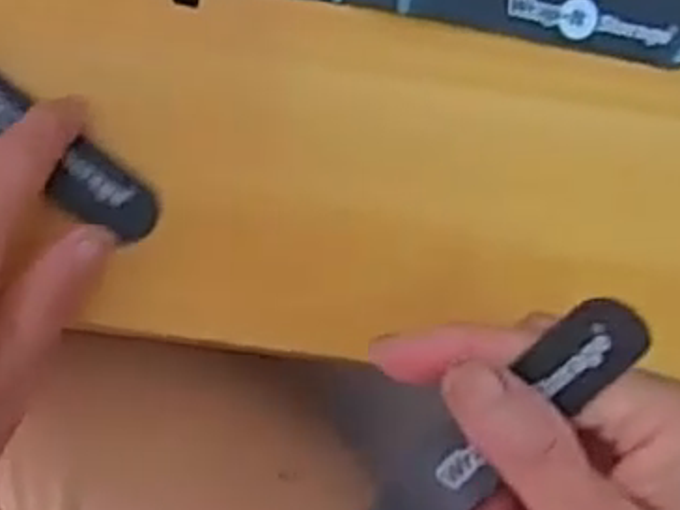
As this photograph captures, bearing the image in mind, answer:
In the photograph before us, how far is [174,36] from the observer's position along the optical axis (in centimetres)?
38.4

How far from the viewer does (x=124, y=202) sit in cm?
36.5

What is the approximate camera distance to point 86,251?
334 mm

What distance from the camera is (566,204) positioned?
16.29 inches

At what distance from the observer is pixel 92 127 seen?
0.373 meters

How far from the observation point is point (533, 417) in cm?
28.6

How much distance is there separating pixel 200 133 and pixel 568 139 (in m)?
0.124

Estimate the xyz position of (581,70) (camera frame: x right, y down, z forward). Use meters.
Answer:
(0.080, -0.061, 0.408)

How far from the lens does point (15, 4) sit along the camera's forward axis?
1.228ft

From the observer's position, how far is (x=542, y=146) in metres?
0.406

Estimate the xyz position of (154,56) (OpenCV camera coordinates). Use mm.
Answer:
(-59, -63, 382)

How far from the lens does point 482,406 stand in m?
0.289

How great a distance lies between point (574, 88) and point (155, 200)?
0.475ft

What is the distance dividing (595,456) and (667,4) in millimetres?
185

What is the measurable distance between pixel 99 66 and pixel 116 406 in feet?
0.357

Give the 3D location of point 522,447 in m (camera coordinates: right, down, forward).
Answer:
(0.043, 0.046, 0.286)
